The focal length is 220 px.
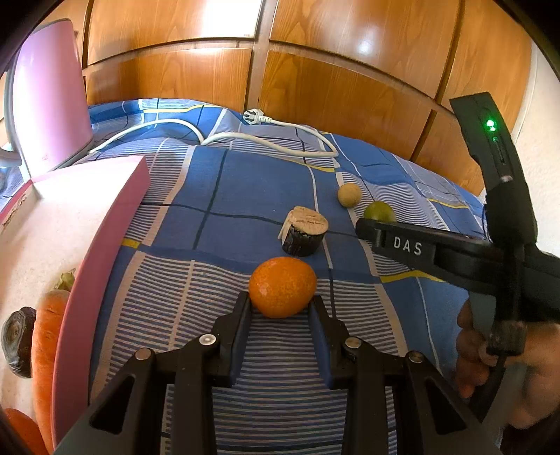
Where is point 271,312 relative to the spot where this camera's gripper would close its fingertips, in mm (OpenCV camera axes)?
(-3, 0, -27)

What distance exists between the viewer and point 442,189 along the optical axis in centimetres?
33.3

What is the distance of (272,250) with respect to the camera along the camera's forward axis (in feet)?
0.49

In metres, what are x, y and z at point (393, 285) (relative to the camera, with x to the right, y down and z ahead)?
(0.091, 0.033, 0.149)

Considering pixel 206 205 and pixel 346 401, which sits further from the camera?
pixel 206 205

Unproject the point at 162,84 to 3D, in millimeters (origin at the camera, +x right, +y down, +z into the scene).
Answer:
(-212, -293, 271)

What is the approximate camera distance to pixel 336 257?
159mm

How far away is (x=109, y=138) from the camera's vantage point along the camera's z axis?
238 millimetres

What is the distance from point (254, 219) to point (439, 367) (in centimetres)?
18.3

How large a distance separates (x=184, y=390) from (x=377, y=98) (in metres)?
0.48

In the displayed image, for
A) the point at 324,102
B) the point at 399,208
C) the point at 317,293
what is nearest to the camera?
the point at 317,293

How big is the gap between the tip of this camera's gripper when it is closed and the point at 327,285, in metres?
0.04

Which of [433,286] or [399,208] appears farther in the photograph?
[399,208]

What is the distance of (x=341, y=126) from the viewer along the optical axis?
36.5 centimetres

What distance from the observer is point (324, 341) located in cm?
7.7

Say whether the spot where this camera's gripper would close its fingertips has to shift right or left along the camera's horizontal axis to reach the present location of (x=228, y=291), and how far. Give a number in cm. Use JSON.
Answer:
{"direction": "left", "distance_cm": 2.9}

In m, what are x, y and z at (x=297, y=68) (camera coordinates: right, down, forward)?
(0.034, -0.304, 0.281)

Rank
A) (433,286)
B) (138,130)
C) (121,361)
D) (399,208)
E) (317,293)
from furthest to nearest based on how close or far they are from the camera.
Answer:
(138,130)
(399,208)
(433,286)
(317,293)
(121,361)

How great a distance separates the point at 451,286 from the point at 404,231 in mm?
137

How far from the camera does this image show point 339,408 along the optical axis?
82mm

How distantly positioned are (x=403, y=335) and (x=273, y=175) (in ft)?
0.60

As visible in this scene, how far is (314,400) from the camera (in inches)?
3.35

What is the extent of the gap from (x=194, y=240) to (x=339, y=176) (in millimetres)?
182

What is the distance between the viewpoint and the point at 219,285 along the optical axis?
0.12 meters

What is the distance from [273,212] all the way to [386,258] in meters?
0.10

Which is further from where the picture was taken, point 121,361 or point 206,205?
point 206,205

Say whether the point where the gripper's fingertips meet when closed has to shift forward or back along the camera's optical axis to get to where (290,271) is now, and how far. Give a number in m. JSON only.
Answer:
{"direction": "back", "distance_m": 0.022}
